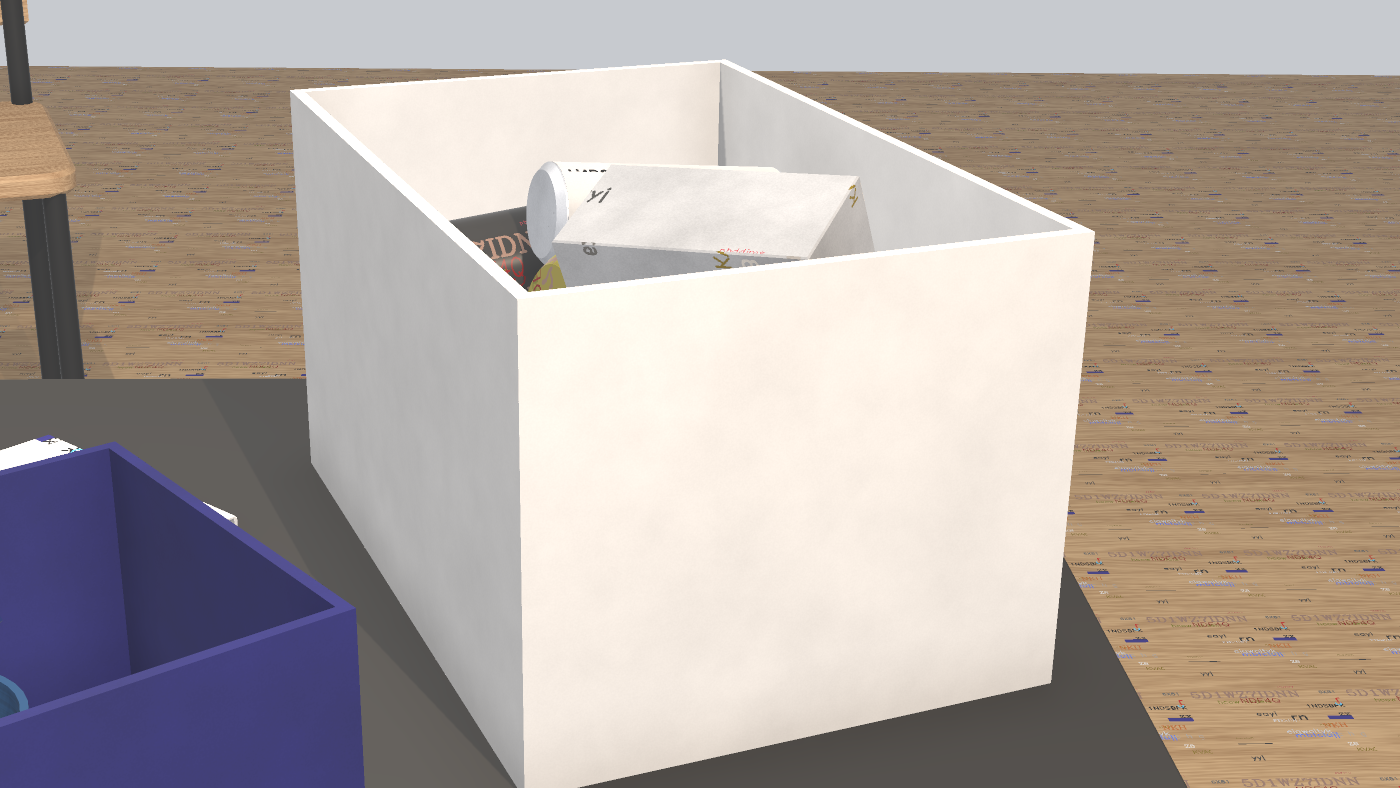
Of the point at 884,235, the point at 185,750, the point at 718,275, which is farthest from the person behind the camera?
the point at 884,235

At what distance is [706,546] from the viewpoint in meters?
0.805

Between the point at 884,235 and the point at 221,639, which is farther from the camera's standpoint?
the point at 884,235

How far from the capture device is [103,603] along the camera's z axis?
865 mm

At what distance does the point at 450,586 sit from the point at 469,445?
0.090 metres

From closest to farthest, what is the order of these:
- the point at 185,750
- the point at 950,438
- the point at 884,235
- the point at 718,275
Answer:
1. the point at 185,750
2. the point at 718,275
3. the point at 950,438
4. the point at 884,235

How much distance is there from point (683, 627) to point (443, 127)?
0.395 metres

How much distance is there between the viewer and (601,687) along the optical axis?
807mm

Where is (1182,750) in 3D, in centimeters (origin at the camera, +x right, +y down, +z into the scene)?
(50.4, 37.2, 202.8)

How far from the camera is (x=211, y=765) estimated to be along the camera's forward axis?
0.689 meters

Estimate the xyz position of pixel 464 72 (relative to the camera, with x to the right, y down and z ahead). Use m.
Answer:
(-0.615, -0.839, 5.072)

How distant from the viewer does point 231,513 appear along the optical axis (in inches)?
41.98

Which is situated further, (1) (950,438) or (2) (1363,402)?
(2) (1363,402)

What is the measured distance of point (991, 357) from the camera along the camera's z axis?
2.727 ft

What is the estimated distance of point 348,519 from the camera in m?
1.059

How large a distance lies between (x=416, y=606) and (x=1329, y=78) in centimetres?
475.1

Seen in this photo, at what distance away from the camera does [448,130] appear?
3.580 feet

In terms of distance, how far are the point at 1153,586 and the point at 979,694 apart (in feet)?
5.080

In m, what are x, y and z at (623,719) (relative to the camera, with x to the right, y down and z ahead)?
(-0.032, 0.137, 0.818)

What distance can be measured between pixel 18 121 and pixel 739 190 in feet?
6.431

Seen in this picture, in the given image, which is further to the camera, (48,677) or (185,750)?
(48,677)

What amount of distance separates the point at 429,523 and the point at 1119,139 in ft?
12.637

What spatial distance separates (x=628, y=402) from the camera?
0.766 m
